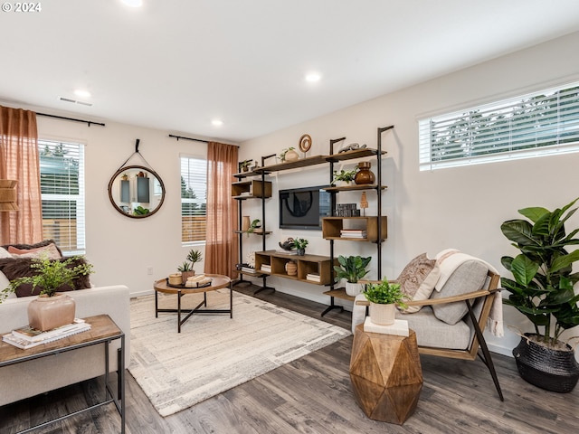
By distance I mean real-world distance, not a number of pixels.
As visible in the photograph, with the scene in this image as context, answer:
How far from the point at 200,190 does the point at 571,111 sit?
4.78m

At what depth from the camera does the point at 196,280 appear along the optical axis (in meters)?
3.30

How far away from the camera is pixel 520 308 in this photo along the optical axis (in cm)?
221

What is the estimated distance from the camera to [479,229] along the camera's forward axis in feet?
9.11

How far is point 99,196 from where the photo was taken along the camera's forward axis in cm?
426

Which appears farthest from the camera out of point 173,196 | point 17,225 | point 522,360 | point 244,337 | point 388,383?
point 173,196

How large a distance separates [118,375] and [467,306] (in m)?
2.45

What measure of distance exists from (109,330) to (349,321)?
2515 millimetres

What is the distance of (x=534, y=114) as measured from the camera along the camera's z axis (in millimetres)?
2537

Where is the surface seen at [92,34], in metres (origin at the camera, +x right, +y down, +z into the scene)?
(-1.47, -1.36, 2.27)

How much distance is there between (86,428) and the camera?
1.77m

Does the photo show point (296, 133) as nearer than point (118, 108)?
No

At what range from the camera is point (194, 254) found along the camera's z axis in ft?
13.0

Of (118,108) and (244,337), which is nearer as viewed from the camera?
(244,337)

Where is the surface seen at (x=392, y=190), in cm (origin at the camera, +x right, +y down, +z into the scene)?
(117, -30, 344)

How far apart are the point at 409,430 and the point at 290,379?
0.88 metres

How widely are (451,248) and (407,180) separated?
84cm

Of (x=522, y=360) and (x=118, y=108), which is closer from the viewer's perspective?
(x=522, y=360)

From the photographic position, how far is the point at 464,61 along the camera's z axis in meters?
2.73

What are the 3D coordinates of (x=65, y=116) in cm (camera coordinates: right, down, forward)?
(-295, -133, 400)

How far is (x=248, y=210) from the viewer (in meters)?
5.51

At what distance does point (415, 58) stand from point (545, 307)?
2214mm

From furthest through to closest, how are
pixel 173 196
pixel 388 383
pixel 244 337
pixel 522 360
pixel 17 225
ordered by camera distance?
1. pixel 173 196
2. pixel 17 225
3. pixel 244 337
4. pixel 522 360
5. pixel 388 383
